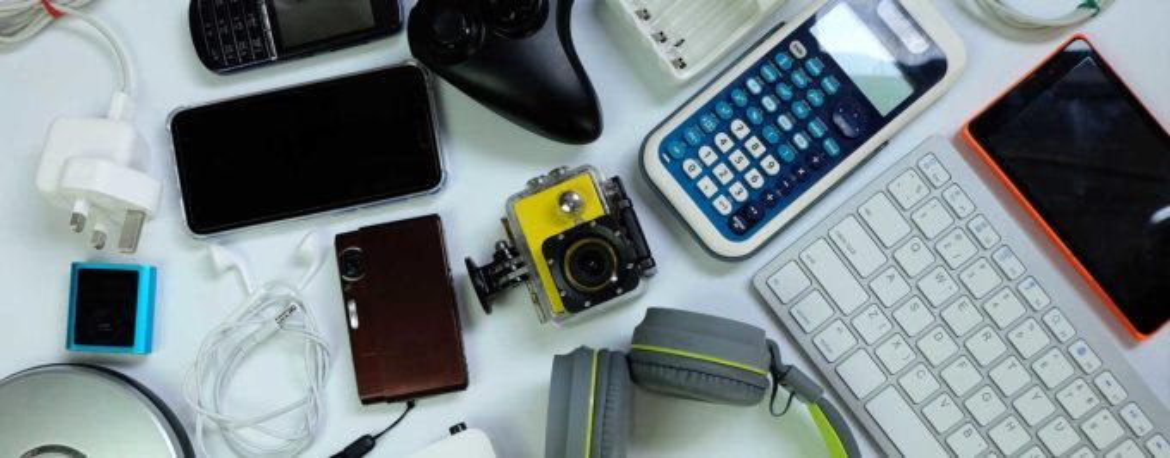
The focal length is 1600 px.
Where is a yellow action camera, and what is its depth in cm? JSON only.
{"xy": [568, 245], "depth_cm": 78.1}
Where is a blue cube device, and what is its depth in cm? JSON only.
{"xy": [110, 309], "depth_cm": 82.7}
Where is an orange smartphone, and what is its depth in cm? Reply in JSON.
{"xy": [1089, 176], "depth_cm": 79.1}
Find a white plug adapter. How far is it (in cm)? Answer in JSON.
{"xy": [100, 174], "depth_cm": 80.4}
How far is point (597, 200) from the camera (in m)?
0.789
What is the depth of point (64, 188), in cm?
80.4
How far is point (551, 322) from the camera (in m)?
0.814
